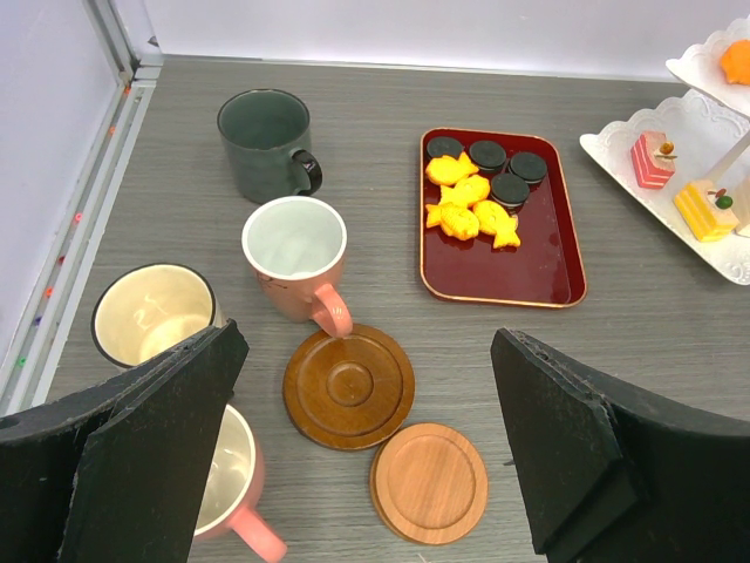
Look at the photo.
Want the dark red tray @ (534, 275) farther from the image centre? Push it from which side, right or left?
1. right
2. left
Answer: 2
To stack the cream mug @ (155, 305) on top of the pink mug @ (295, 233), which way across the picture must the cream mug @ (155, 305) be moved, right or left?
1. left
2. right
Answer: 2
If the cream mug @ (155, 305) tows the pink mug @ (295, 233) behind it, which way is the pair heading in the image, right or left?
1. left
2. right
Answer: 1
